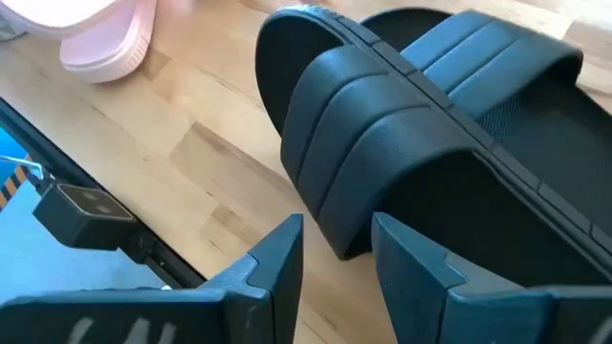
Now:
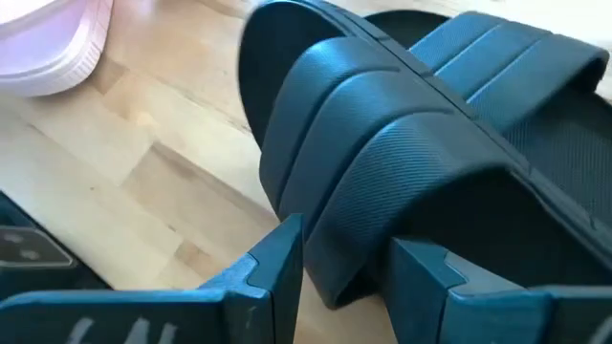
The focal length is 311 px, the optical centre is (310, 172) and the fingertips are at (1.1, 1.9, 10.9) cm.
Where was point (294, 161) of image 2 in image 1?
[307, 149]
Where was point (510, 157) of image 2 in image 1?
[475, 140]
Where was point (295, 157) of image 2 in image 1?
[308, 146]
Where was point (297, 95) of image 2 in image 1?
[308, 97]
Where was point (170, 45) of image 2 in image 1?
[207, 37]
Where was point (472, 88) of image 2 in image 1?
[456, 81]
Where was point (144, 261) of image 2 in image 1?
[187, 219]
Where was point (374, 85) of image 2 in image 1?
[367, 88]
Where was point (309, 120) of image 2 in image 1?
[317, 118]
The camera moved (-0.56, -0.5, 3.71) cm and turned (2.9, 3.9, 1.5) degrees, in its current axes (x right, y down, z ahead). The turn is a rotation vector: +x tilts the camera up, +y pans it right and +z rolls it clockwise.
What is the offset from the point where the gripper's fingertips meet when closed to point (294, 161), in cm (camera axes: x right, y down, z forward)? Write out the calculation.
In image 1: (307, 149)
Lens distortion: small
With the camera's turn undone = (307, 149) rotated by (-2.9, -3.9, -1.5) degrees = (285, 165)
Disparity in x = 285 - 294 = -9 px, too small to triangulate
Depth by eye ≈ 11.4 cm
Right of the camera = (x - centre x) * depth / focal length = (294 - 310) * 11.4 / 311 = -0.6 cm
Down from the camera = (y - centre y) * depth / focal length = (161 - 172) * 11.4 / 311 = -0.4 cm
From the fingertips = (right, down, depth) - fingertips = (-0.6, -0.4, 11.4) - (1.1, 1.9, 10.9) = (-1.7, -2.3, 0.5) cm
Between the fingers? no
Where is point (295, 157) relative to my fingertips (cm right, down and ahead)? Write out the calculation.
In image 1: (308, 146)
Lens distortion: small
With the camera's turn undone = (308, 146) rotated by (-2.9, -3.9, -1.5) degrees = (286, 162)
Disparity in x = 286 - 295 = -9 px, too small to triangulate
Depth by eye ≈ 11.3 cm
Right of the camera = (x - centre x) * depth / focal length = (295 - 310) * 11.3 / 311 = -0.5 cm
Down from the camera = (y - centre y) * depth / focal length = (157 - 172) * 11.3 / 311 = -0.5 cm
From the fingertips = (right, down, depth) - fingertips = (-0.5, -0.5, 11.3) - (1.1, 1.9, 10.9) = (-1.6, -2.4, 0.4) cm
Between the fingers? no
